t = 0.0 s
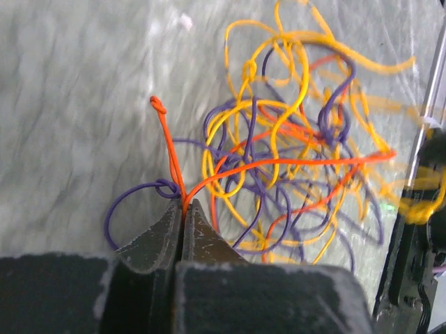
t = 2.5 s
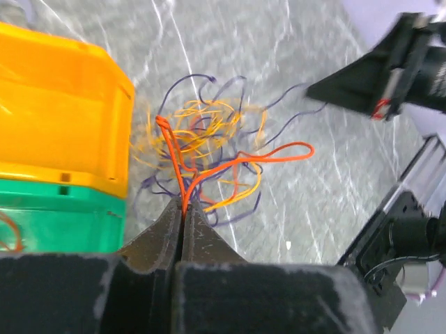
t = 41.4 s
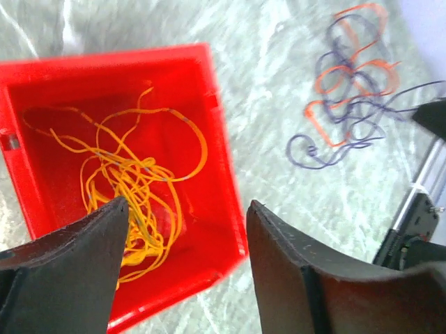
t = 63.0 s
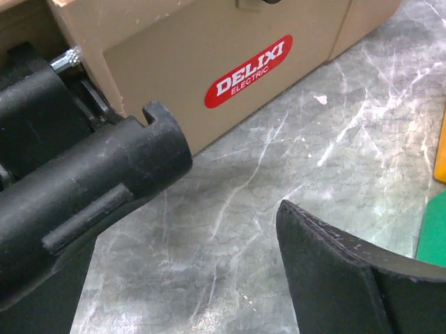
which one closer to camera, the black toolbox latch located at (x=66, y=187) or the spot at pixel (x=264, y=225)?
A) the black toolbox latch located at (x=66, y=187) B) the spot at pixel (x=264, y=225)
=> A
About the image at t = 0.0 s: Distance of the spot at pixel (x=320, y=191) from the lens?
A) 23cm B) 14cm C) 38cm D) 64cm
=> A
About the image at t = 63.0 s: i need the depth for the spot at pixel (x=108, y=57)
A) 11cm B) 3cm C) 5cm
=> A
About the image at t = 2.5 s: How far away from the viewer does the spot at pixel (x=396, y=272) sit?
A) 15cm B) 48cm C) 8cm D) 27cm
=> B
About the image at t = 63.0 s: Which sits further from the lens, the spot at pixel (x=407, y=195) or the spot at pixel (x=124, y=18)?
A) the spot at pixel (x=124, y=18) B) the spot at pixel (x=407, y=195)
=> B
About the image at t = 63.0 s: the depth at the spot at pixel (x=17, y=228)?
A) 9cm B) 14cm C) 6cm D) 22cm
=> C
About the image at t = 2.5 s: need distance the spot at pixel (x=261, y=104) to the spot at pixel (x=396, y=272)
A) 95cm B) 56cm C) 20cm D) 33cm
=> D
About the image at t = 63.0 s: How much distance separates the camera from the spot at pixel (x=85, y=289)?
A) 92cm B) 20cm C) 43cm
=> B
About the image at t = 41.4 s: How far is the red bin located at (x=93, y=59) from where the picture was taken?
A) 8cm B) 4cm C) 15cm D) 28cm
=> C
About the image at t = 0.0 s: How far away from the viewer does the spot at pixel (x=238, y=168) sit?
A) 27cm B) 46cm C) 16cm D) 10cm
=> C
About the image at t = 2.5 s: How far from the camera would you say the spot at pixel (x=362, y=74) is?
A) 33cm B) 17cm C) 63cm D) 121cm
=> A
